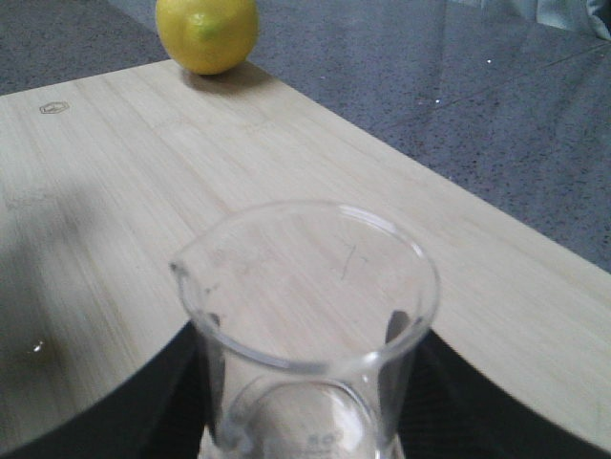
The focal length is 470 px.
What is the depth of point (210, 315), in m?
0.093
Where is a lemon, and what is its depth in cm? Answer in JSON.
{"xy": [208, 35], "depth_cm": 27.7}
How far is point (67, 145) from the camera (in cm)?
25.0
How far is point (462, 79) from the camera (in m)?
0.366
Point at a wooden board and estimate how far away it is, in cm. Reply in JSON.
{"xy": [154, 150], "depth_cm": 24.7}
